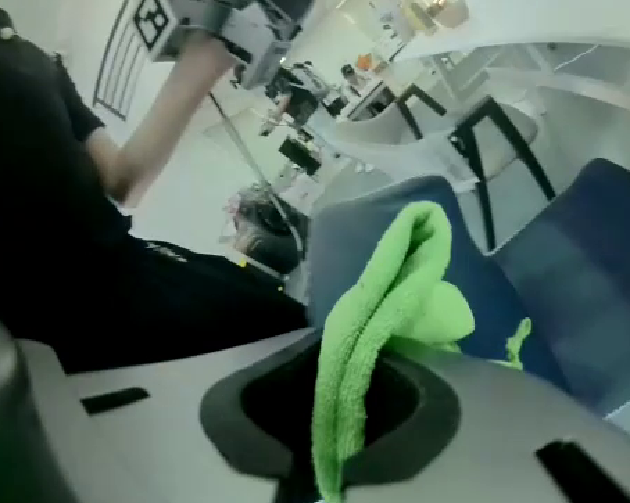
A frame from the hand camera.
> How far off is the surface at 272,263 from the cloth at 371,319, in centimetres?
approx. 222.0 centimeters
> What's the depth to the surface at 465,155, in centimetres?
approx. 38.1 centimeters
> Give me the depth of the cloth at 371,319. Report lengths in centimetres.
approx. 8.1 centimeters
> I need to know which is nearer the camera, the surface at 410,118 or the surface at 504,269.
the surface at 504,269
